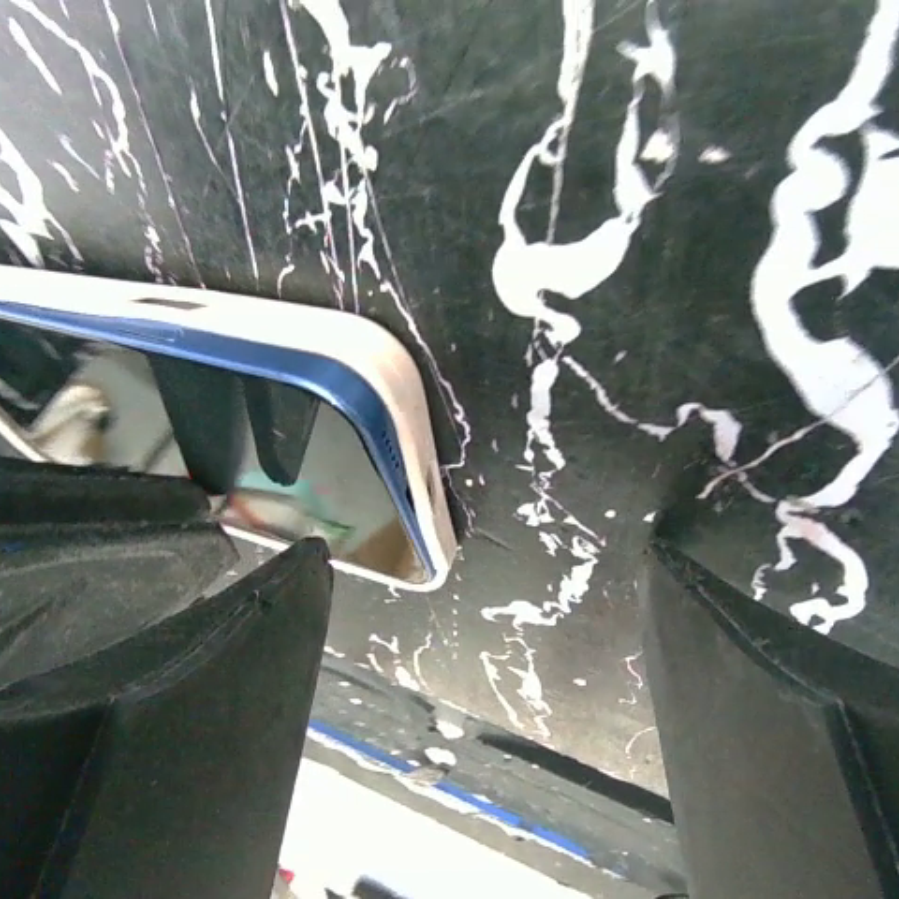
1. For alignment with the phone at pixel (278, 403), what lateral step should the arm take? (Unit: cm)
left 3.9 cm
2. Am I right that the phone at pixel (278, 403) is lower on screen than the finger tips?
no
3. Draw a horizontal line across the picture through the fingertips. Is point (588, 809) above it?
no
